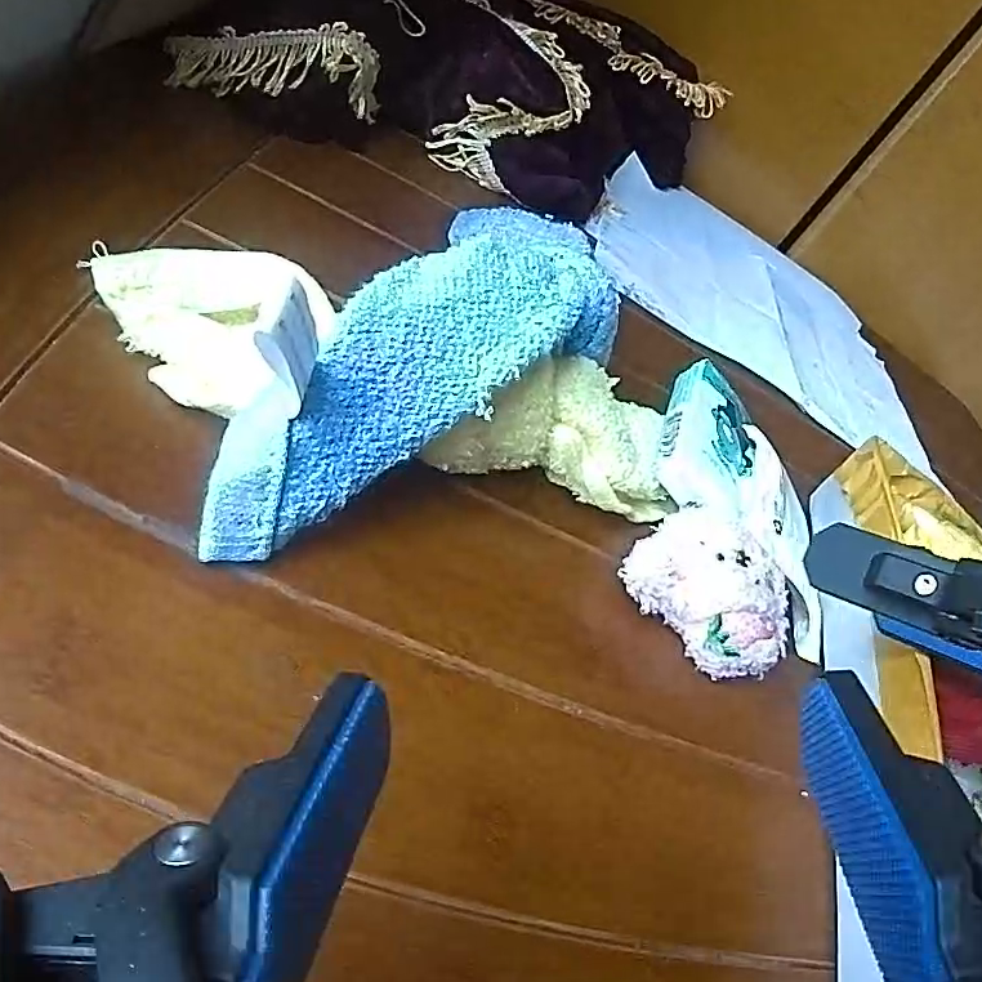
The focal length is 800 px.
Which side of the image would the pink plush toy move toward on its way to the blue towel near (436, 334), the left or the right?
Left
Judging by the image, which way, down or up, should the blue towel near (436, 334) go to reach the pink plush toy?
Down
